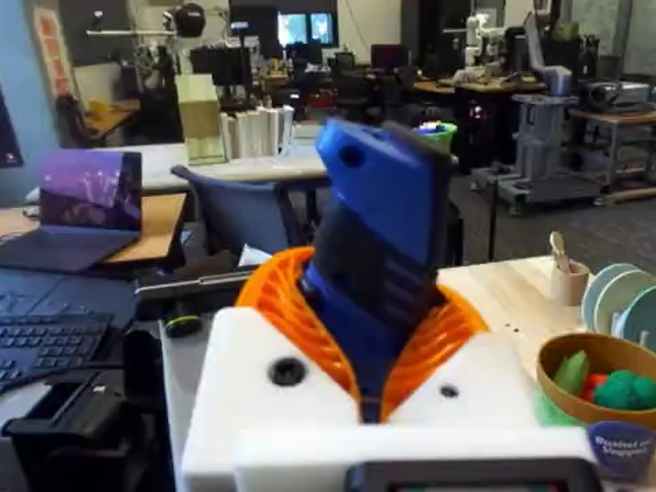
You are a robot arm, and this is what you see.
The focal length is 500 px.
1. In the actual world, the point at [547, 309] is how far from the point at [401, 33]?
It comes to 5.56 metres.
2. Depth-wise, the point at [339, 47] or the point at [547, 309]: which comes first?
Closer: the point at [547, 309]
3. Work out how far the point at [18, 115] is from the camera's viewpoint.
It's about 2.88 metres away.
